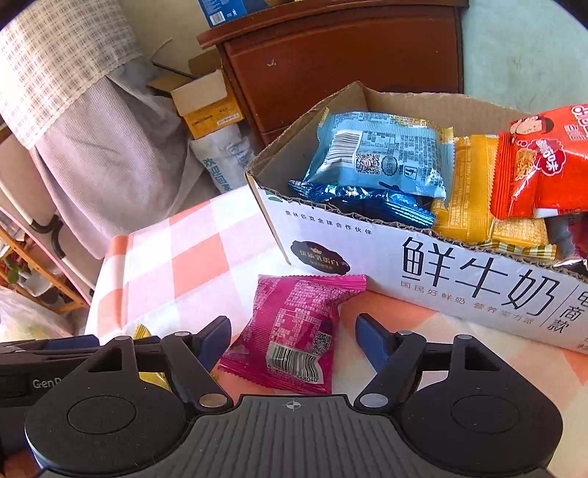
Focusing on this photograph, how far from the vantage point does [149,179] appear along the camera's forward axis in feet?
1.700

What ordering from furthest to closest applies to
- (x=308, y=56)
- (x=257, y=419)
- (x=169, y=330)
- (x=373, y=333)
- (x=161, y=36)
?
(x=161, y=36)
(x=308, y=56)
(x=169, y=330)
(x=373, y=333)
(x=257, y=419)

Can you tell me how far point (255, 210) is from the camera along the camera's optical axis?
0.853ft

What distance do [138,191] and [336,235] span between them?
54.4 centimetres

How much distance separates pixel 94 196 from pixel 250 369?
0.558 m

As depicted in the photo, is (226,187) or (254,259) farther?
(226,187)

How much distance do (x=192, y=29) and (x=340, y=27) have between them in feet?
1.703

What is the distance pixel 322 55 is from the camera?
1.191 feet

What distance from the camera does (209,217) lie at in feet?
0.903

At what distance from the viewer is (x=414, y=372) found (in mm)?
71

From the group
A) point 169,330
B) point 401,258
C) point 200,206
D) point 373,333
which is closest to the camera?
point 373,333

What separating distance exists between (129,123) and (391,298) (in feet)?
1.804

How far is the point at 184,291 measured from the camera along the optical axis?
0.219 meters

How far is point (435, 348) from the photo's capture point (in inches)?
3.19

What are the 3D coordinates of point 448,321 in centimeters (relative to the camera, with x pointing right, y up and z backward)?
(9.2, -4.0, -14.3)

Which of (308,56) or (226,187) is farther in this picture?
(226,187)

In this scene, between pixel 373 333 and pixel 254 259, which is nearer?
pixel 373 333

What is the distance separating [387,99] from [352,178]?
0.573ft

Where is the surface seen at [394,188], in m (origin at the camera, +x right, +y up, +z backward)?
(0.050, 0.034, -0.130)

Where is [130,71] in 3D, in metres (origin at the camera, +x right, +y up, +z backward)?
(-0.349, 0.388, -0.407)

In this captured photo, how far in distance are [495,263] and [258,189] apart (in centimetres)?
12.6

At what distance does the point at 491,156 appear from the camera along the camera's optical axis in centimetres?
12.9

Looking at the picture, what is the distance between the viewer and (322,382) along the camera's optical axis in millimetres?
129
